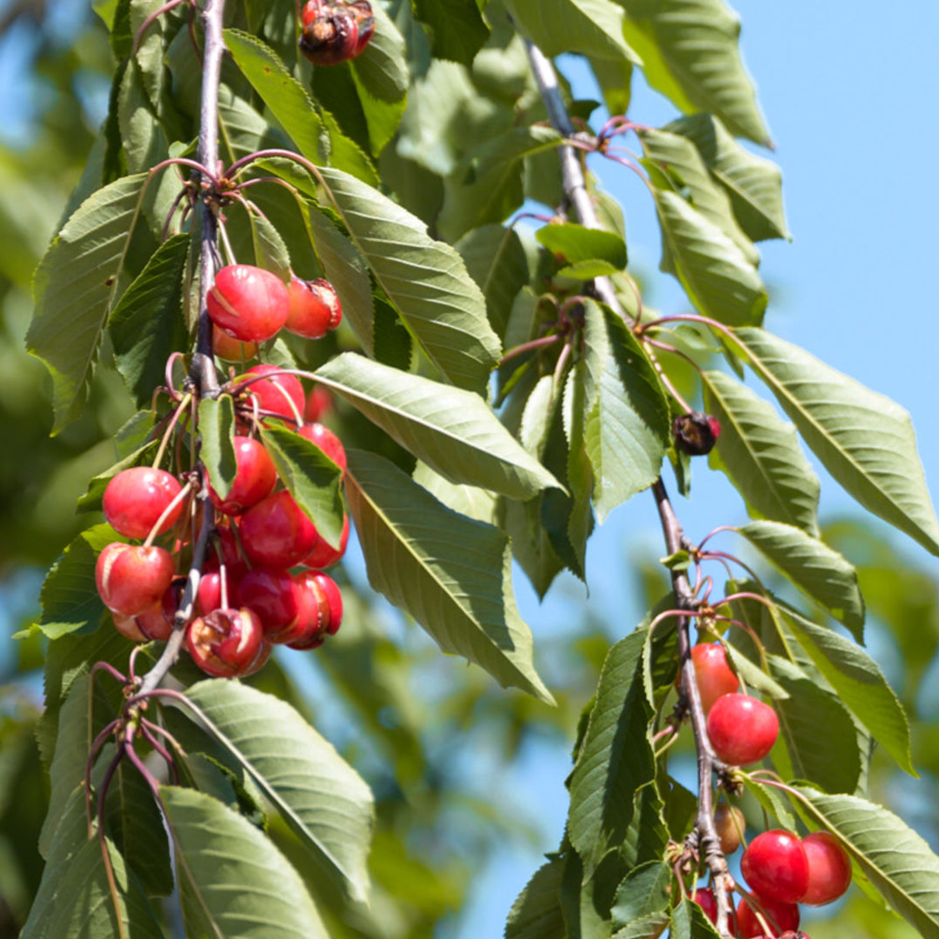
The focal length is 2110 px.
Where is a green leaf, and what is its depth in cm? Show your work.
Position in the image: (80, 288)
Endpoints: (53, 431), (116, 181)
Span in the image = sqrt((116 - 53)^2 + (431 - 181)^2) = 258 px
Physical span ≈ 7.5 cm
Depth = focal length * physical span / span in the image = 2110 * 7.5 / 258 = 61.3 cm
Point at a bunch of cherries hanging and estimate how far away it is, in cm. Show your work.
Position in the image: (247, 518)
Endpoints: (200, 665), (277, 277)
Span in the image = sqrt((277 - 200)^2 + (665 - 277)^2) = 396 px
Physical span ≈ 10.6 cm
Depth = focal length * physical span / span in the image = 2110 * 10.6 / 396 = 56.5 cm
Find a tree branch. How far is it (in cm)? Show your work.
Position in the image: (666, 513)
Endpoints: (532, 45), (726, 935)
Span in the image = sqrt((726 - 532)^2 + (935 - 45)^2) = 911 px
Physical span ≈ 29.3 cm
Depth = focal length * physical span / span in the image = 2110 * 29.3 / 911 = 67.9 cm
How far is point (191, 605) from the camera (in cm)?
54.9
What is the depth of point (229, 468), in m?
0.543
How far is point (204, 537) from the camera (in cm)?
56.2
